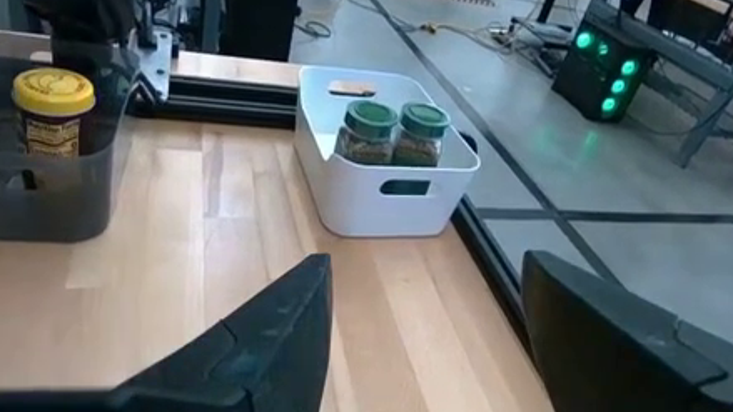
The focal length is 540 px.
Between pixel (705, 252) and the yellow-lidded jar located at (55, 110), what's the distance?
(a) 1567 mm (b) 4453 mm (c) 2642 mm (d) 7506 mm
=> c
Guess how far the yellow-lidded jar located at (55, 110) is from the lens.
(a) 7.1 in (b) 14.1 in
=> b
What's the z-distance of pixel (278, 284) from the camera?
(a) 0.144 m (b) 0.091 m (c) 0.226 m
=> b
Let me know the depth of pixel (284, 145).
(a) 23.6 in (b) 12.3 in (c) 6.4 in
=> a
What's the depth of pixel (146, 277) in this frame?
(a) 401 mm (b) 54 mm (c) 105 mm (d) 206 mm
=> a
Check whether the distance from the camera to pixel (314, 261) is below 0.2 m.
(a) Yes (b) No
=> a
